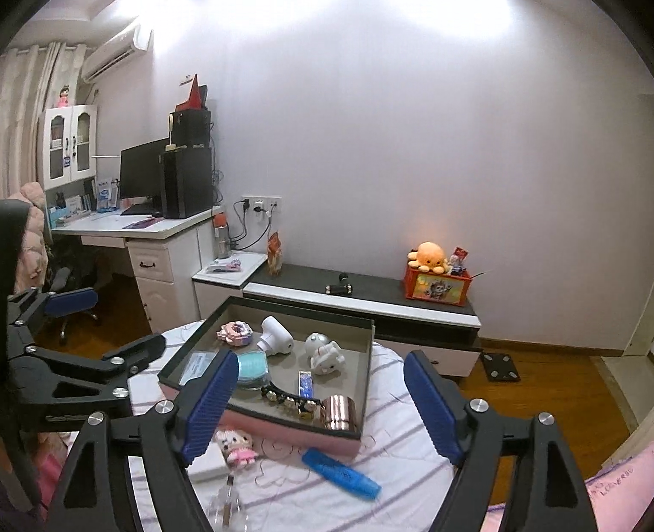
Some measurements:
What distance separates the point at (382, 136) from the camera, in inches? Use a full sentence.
In camera coordinates, the point at (382, 136) has a depth of 47.8 in.
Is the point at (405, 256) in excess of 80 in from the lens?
No.
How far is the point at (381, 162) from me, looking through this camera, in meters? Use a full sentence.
The distance from the camera to the point at (381, 162) is 1.269 m.
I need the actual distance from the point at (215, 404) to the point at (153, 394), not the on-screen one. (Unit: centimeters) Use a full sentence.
Measured in 3D, the distance from the point at (215, 404) to the point at (153, 394) is 34.7 cm.
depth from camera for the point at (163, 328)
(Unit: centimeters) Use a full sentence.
The distance between the lens and the point at (163, 328) is 125.3 cm.
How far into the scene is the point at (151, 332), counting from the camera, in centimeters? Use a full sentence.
The distance from the camera to the point at (151, 332) is 142.5 cm.
